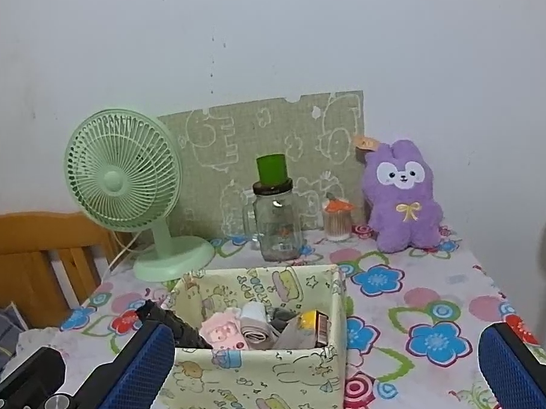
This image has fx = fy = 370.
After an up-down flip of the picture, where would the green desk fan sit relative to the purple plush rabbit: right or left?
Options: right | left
left
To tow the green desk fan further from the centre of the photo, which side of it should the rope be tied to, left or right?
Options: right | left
left
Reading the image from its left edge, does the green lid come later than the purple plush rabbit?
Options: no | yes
no
